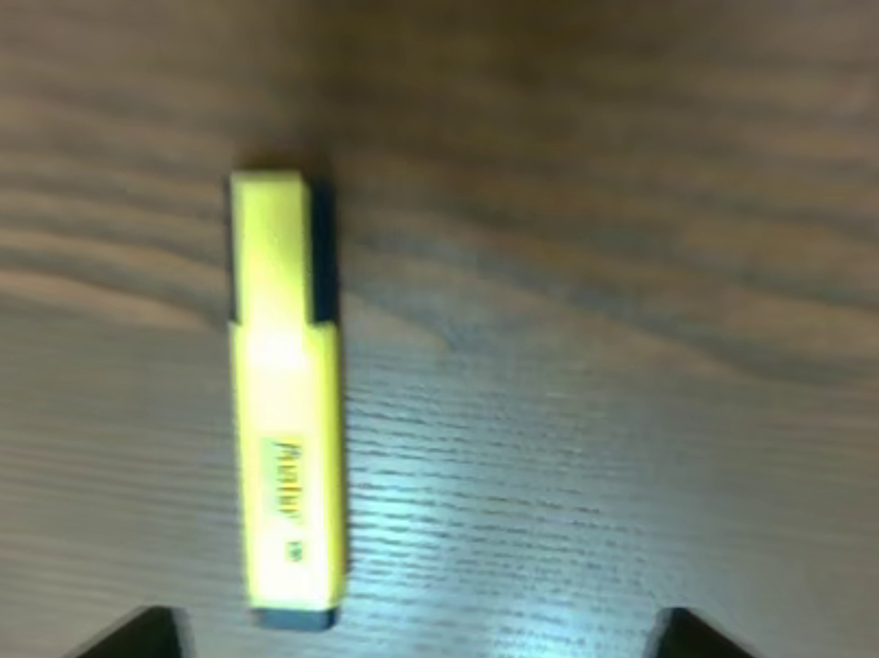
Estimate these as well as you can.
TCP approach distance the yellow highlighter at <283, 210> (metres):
0.091
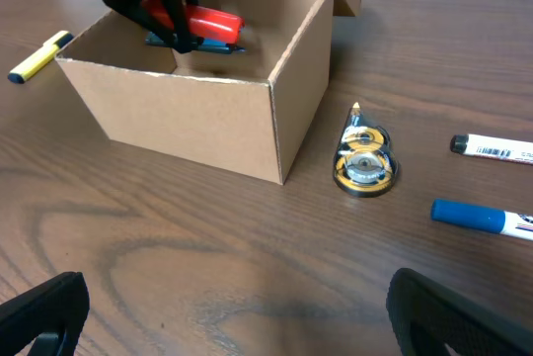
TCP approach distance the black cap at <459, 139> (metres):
0.161
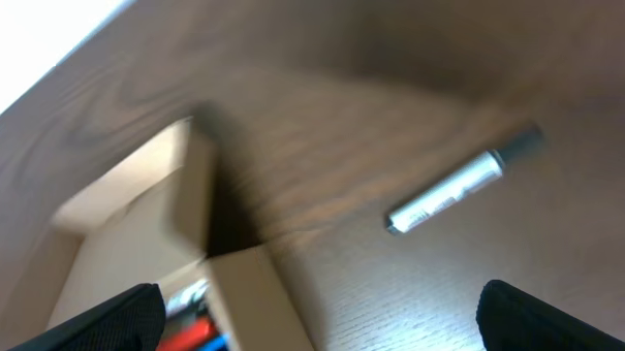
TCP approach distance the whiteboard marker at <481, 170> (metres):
0.185
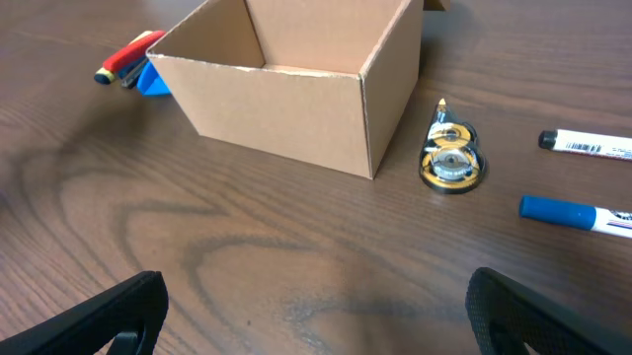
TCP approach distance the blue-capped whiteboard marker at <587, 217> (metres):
0.097
